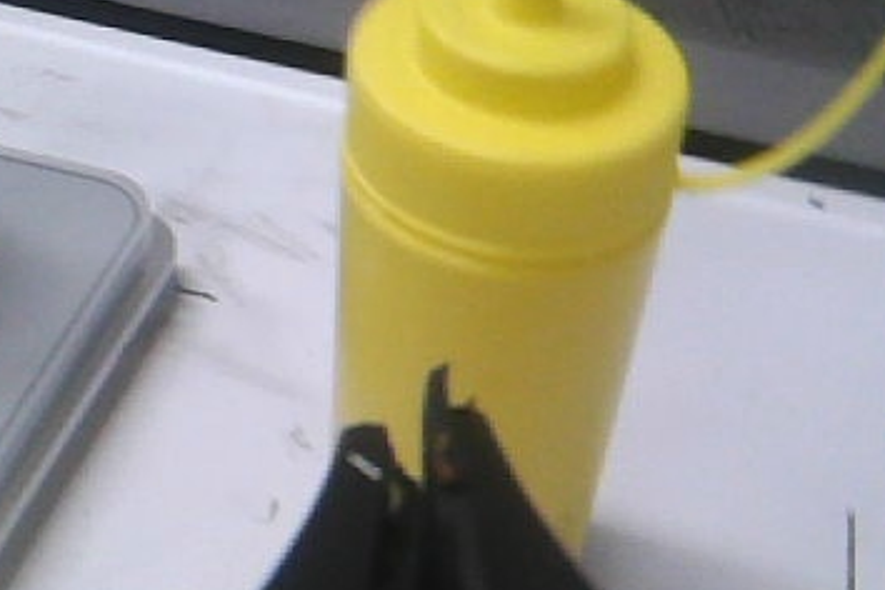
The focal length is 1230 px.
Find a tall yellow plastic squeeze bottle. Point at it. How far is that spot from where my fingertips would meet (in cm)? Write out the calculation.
Where the fingertips would meet: at (426, 516), depth ≈ 11.7 cm
Tall yellow plastic squeeze bottle: at (516, 96), depth ≈ 20.2 cm
Ahead = object depth − fingertip depth = 20.2 − 11.7 = 8.5 cm
Right of the fingertips ≈ 1.7 cm
Down from the fingertips ≈ -4.6 cm
Distance = √(ahead² + right² + down²) = √(8.5² + 1.7² + (-4.6)²) = 9.8 cm
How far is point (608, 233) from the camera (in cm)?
21.6
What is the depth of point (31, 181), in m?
0.38
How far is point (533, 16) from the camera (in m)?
0.21
